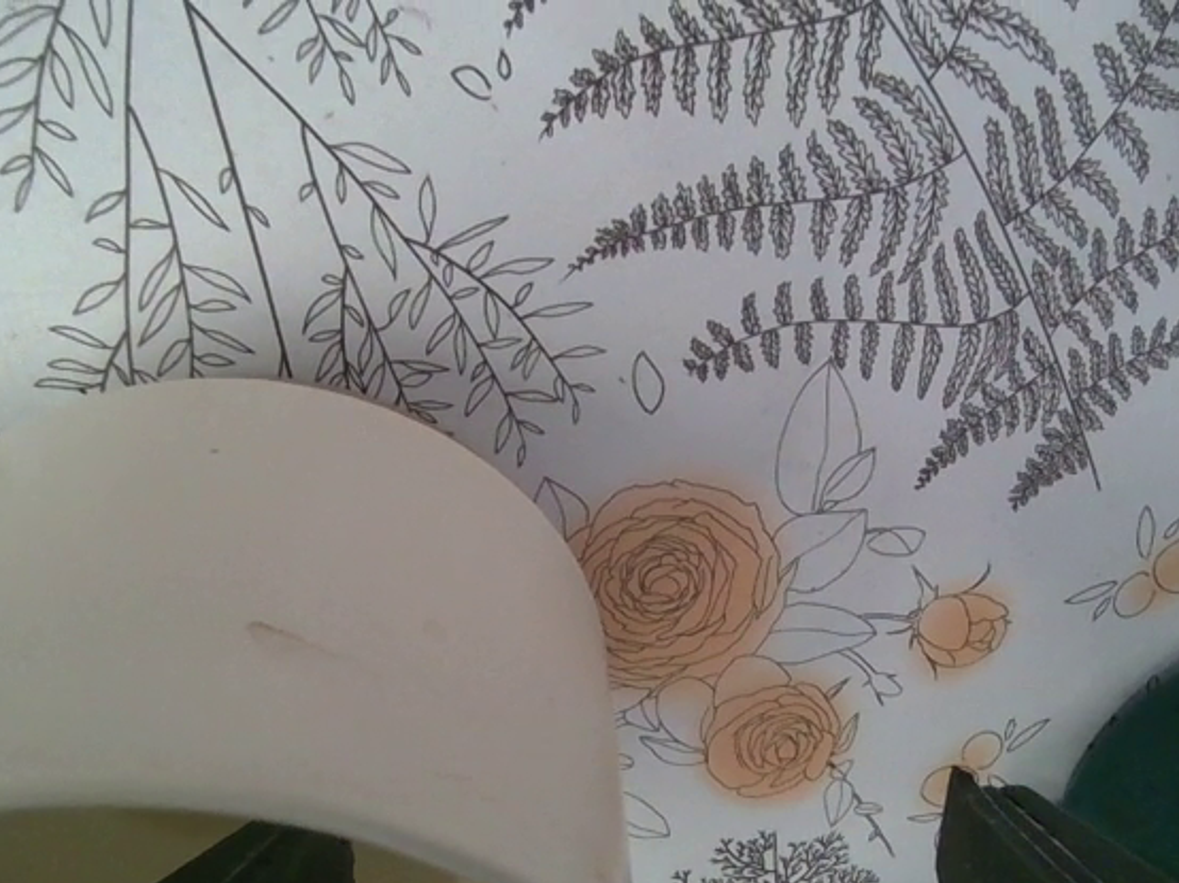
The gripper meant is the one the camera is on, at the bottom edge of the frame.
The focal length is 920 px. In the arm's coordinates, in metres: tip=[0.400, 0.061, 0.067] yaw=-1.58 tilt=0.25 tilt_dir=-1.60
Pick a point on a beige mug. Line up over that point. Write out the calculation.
Beige mug: pixel (220, 611)
Where the gripper would land: (579, 578)
Error right in the image ~ -0.036 m
Error up in the image ~ 0.036 m, after correcting for the viewing angle (in raw pixels, the point is below the landing spot)
Image right, in the arm's axes = (cos(yaw), sin(yaw)) = (cos(-1.58), sin(-1.58)) = (-0.009, -1.000)
Image up, in the arm's axes = (-sin(yaw), cos(yaw)) = (1.000, -0.009)
Move = error right * image right + error up * image up = -0.036 * (-0.009, -1.000) + 0.036 * (1.000, -0.009) = (0.036, 0.036) m
Goal = tip + move = (0.400, 0.061) + (0.036, 0.036) = (0.436, 0.097) m
Length of the move = sqrt(0.036**2 + 0.036**2) = 0.051 m
Lined up to begin with (within 0.02 m)? 0.051 >= 0.02, so no
